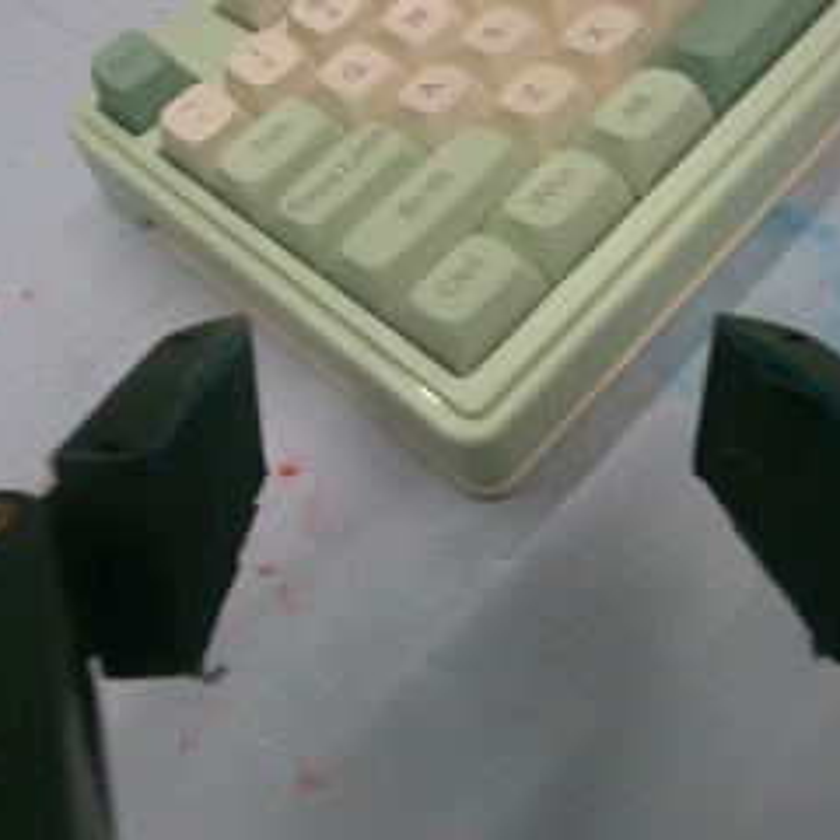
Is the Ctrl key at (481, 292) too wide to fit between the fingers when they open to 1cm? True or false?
True
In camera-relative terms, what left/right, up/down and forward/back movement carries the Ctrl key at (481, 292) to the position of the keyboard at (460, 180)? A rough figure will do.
0cm to the left, then 2cm up, then 1cm forward
